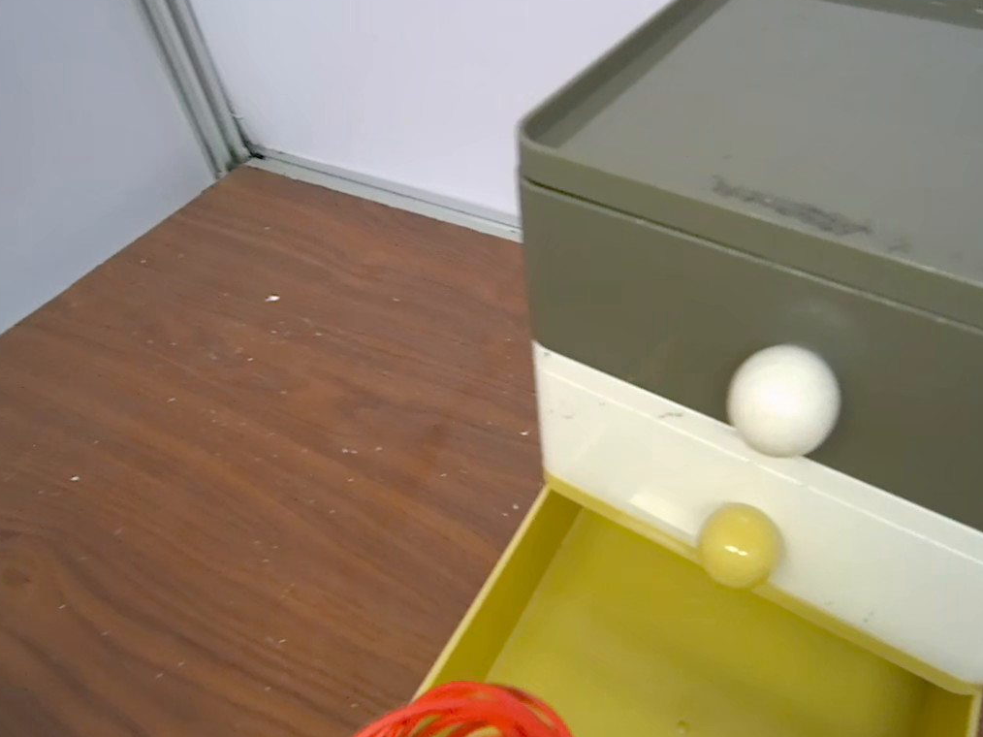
Q: Do you know how wide the yellow knob is (millimeters)?
A: Close to 28 mm.
